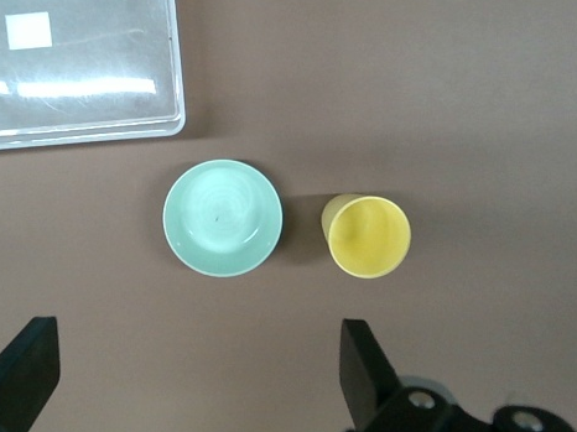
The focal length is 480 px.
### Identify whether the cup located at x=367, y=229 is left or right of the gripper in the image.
right

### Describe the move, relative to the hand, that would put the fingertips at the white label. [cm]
left: 20 cm, up: 17 cm and forward: 35 cm

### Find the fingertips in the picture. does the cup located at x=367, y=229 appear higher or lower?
higher

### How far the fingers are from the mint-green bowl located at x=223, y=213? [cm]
36 cm

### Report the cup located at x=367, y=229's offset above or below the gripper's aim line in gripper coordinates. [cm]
down: 4 cm

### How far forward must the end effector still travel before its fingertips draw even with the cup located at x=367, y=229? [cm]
35 cm

